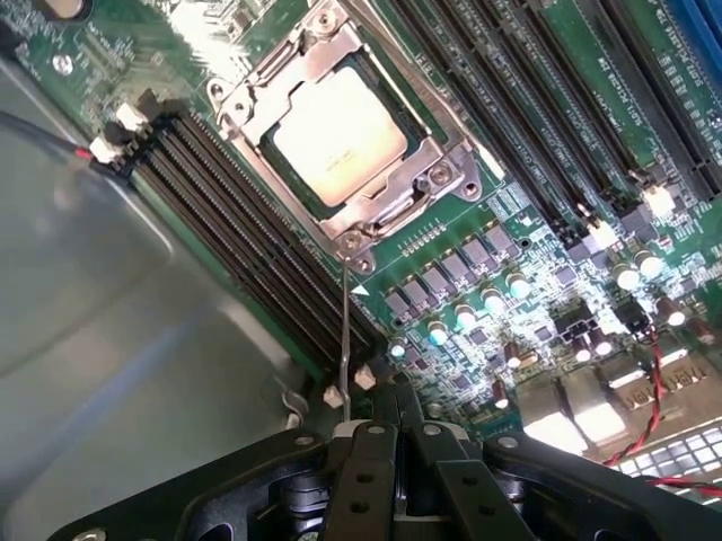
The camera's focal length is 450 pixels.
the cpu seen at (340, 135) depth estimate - 171 mm
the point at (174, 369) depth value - 173 mm
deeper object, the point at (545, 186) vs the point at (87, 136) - The point at (87, 136)
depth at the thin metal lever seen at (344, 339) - 208 mm
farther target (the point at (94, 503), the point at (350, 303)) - The point at (350, 303)
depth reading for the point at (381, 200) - 178 mm
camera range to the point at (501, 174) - 173 mm
